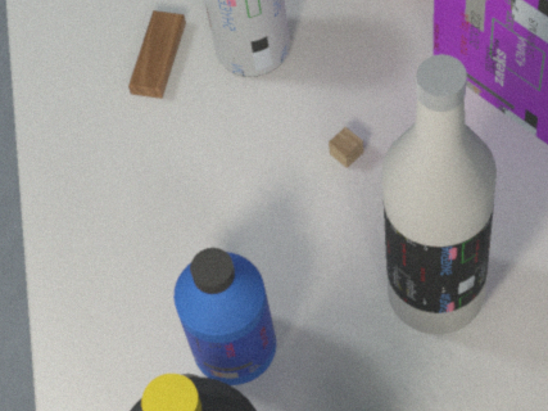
measured depth of the bottle located at (226, 316): 987 millimeters
camera range to the cube located at (345, 147): 1146 millimeters
the point at (334, 402) distance from lens: 1064 millimeters
the box located at (543, 8) depth estimate: 1012 millimeters
